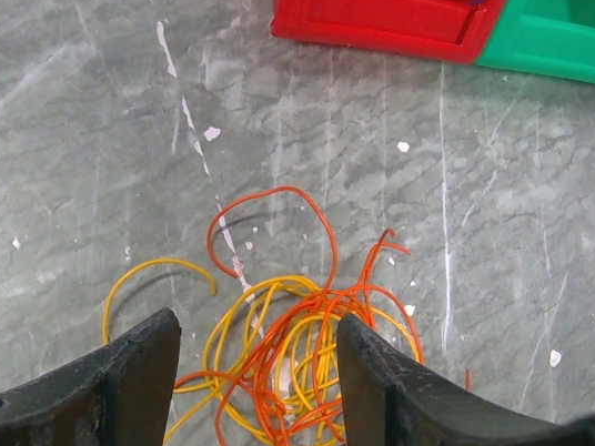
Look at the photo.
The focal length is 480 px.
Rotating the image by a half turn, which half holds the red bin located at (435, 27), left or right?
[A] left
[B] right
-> [A] left
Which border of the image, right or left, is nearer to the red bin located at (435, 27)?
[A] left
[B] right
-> [B] right
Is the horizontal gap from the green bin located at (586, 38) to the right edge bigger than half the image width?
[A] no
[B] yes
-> [A] no
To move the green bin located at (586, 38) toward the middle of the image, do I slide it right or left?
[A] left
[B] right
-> [A] left
